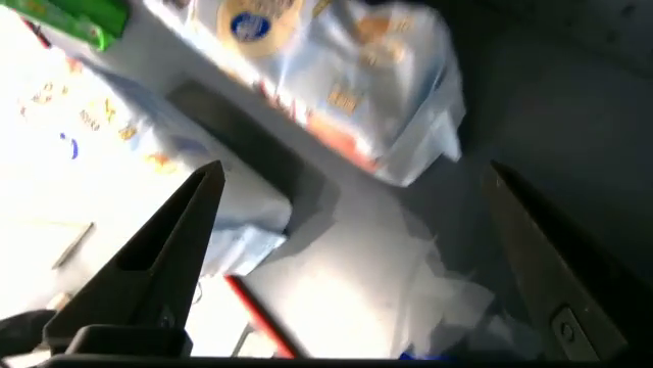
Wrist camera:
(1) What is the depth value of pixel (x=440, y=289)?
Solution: 22.5 centimeters
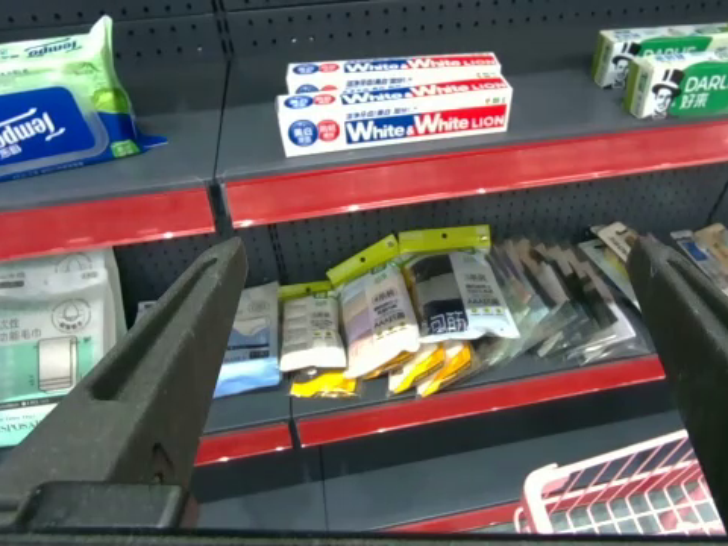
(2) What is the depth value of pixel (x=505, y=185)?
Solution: 44.8 centimeters
